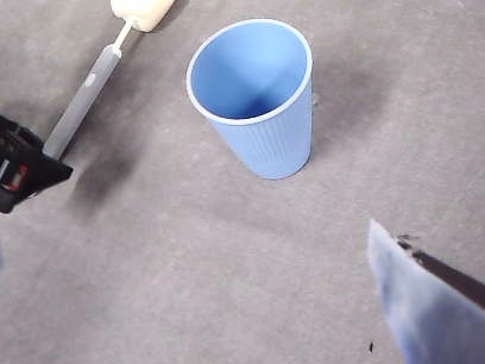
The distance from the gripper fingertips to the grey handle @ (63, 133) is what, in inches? Estimated at 15.0 in.
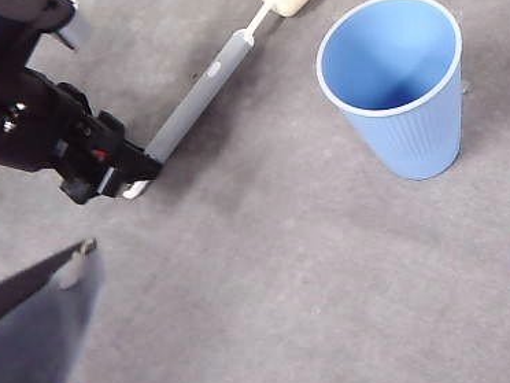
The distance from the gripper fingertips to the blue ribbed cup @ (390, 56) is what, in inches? Estimated at 11.1 in.
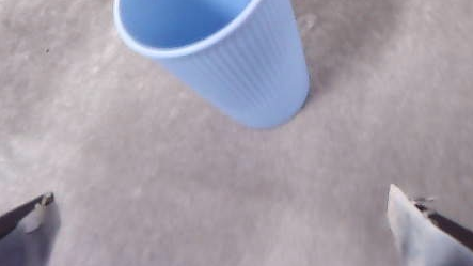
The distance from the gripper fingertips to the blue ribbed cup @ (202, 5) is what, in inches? Estimated at 6.7 in.
